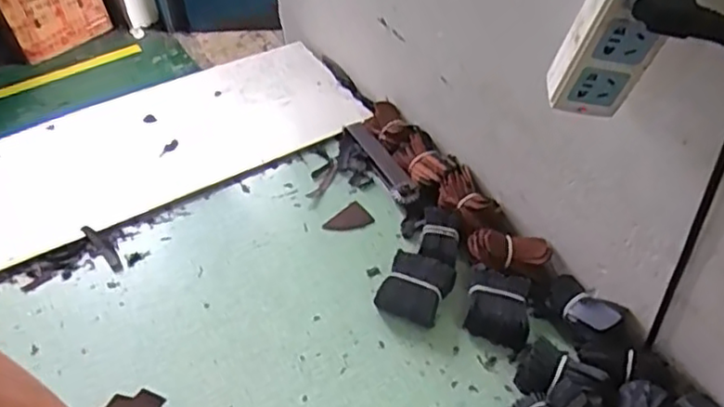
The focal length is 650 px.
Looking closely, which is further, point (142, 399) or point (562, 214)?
point (562, 214)

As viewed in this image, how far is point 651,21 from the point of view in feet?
1.249

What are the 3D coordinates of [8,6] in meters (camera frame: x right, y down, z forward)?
(-1.154, -0.641, 2.139)

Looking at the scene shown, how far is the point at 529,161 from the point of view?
634 mm

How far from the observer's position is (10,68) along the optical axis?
2246 mm

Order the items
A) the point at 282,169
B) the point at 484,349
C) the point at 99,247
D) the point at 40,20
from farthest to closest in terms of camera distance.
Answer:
the point at 40,20
the point at 282,169
the point at 99,247
the point at 484,349

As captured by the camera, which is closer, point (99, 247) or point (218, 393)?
point (218, 393)

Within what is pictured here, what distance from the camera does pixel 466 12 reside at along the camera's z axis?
643 millimetres

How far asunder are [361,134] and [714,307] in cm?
44.4

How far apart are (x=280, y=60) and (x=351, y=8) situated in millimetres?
149

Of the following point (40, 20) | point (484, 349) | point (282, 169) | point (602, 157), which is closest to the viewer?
point (602, 157)

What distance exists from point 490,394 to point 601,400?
9.4 centimetres

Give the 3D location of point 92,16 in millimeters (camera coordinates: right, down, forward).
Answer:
(-946, -656, 2296)

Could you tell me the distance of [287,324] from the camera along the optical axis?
2.078ft

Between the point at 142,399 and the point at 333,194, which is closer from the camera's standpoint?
the point at 142,399

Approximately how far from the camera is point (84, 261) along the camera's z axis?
2.247 feet

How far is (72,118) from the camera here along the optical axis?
83.9cm

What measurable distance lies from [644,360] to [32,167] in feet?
2.350

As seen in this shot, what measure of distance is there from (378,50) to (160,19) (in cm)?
187.0

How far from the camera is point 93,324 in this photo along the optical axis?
63.4 centimetres

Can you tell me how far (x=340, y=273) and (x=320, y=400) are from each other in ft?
0.462

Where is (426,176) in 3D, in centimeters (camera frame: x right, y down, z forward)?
(7.3, -3.1, 73.9)

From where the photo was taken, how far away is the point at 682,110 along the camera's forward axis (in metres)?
0.460
